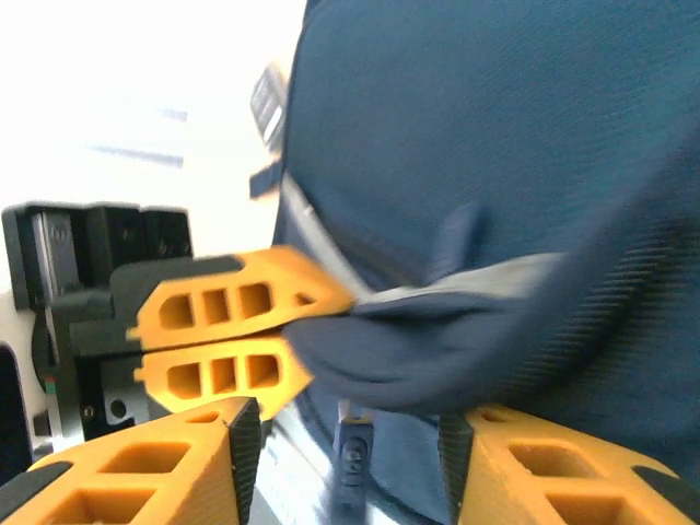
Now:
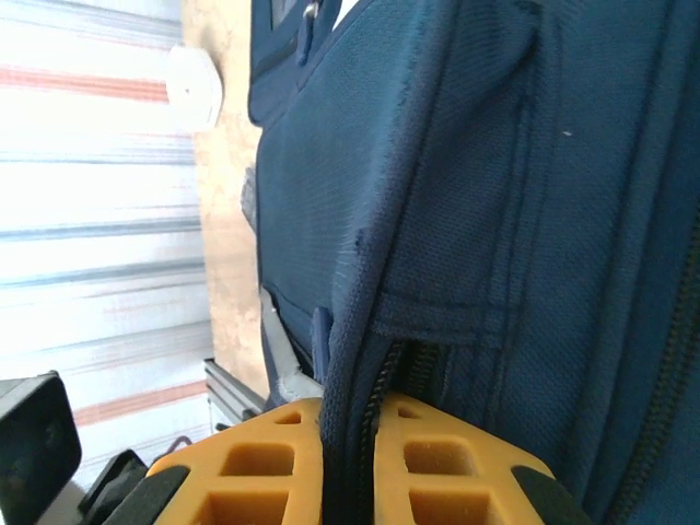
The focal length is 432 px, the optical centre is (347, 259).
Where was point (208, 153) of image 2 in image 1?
[215, 35]
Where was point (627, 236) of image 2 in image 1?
out of view
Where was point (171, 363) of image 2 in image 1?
hidden
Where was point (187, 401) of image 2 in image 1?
hidden
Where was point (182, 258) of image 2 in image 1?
[158, 148]
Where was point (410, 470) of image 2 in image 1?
on the gripper
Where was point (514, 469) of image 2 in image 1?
on the gripper
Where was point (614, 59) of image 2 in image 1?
out of view
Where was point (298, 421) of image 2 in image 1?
on the gripper
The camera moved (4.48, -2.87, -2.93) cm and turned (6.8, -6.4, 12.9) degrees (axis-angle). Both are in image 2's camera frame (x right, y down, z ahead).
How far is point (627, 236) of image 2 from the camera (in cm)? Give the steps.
Match in image 1: out of view, so can't triangulate
Depth by eye: about 8.0 cm
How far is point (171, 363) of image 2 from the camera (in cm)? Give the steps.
Match in image 1: hidden, so can't triangulate
Depth by eye: about 76.3 cm
